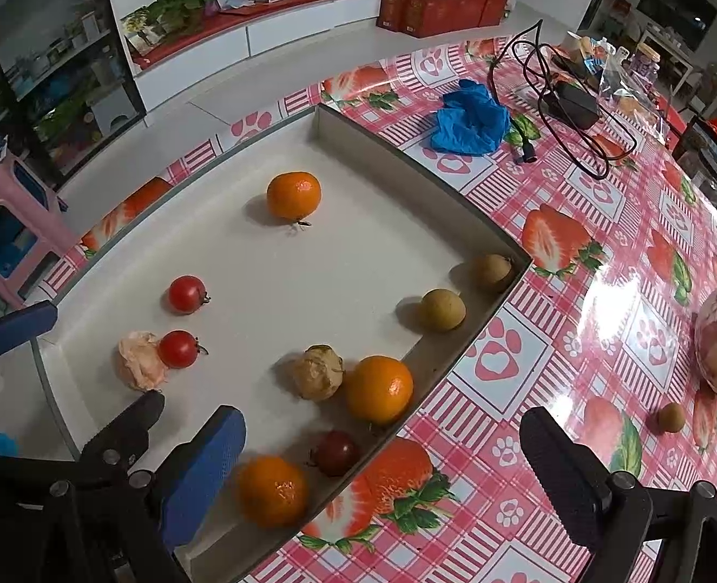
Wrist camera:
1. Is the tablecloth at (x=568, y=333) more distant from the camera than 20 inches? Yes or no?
no
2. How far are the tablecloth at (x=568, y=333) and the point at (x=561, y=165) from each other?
about 7.7 inches
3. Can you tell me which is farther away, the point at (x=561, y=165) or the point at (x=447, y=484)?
the point at (x=561, y=165)
